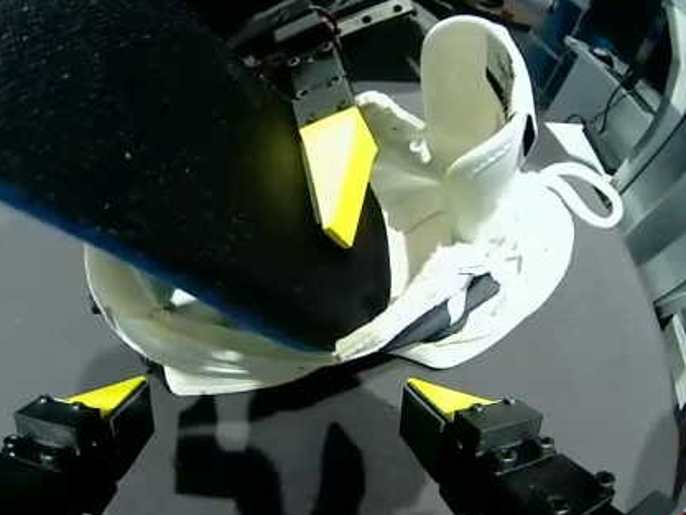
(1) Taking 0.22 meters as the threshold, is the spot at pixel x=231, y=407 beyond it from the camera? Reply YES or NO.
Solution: NO
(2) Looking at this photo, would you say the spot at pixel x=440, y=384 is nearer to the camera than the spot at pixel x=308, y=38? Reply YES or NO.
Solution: NO
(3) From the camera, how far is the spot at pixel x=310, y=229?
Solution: 0.099 meters
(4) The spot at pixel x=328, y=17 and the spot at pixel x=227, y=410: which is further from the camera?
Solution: the spot at pixel x=227, y=410
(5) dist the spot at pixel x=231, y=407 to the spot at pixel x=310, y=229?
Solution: 0.124 meters
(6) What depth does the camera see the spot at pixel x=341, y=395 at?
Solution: 0.183 meters
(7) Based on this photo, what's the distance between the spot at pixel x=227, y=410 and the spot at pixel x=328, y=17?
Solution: 0.200 meters
